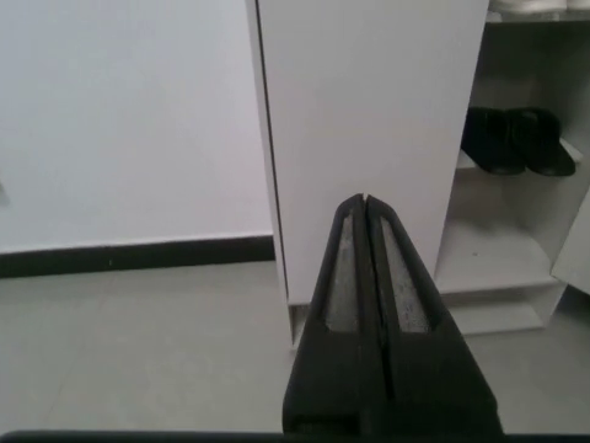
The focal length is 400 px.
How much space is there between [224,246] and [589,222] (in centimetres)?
71.0

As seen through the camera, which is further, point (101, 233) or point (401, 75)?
point (101, 233)

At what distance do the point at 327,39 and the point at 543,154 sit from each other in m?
0.394

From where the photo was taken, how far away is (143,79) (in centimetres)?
71.6

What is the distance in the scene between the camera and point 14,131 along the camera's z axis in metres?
0.768

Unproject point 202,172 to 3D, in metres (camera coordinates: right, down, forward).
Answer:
(-0.185, -0.098, 0.828)

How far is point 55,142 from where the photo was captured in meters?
0.782

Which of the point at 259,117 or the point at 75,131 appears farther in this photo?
the point at 75,131

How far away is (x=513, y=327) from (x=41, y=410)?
34.05 inches

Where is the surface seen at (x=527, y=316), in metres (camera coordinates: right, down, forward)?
(0.461, 0.189, 0.751)

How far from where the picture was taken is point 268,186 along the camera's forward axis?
0.505 meters

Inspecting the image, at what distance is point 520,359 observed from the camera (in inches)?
27.96

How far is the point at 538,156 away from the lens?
0.577m

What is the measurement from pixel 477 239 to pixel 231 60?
56.5cm

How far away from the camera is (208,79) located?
0.718 m

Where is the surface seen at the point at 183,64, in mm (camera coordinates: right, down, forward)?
(-187, -266, 702)

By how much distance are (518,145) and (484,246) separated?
0.219 meters

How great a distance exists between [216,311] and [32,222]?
431 mm

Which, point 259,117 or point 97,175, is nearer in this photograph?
point 259,117

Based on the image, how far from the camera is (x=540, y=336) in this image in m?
0.742

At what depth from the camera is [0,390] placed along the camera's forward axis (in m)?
0.757
